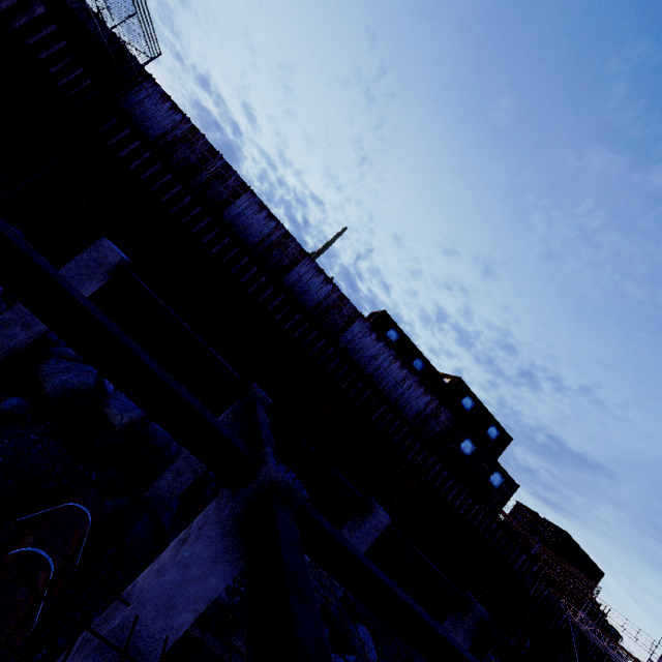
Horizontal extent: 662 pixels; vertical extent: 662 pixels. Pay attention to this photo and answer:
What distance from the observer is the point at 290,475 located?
4008 mm

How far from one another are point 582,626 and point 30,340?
29.2 meters

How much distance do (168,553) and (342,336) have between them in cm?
1320

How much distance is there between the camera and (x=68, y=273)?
7.49 m

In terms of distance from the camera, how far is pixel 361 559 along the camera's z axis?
425cm

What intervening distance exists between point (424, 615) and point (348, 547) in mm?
1640

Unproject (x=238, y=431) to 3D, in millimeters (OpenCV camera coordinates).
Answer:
(-2373, 2585, 8484)

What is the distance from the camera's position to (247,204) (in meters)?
15.4

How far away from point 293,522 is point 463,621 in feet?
36.6

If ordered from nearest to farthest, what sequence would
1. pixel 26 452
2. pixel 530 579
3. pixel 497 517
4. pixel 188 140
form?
pixel 26 452 < pixel 188 140 < pixel 497 517 < pixel 530 579

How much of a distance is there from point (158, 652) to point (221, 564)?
1031mm

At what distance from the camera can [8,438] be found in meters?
6.86

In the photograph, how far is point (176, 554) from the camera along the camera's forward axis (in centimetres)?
366

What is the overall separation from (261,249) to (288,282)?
6.45 feet

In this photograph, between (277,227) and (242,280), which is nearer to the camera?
(242,280)

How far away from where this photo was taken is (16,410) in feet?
24.1

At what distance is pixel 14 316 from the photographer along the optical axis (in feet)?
23.8

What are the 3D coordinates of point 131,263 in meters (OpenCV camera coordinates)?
(-7.20, -2.45, 11.96)

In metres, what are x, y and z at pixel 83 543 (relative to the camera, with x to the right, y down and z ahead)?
(-4.59, 3.94, 6.14)

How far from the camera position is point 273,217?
15.7 m

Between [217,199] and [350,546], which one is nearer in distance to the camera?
[350,546]

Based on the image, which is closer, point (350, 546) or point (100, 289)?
point (350, 546)

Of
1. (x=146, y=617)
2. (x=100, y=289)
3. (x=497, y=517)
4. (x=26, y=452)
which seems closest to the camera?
(x=146, y=617)
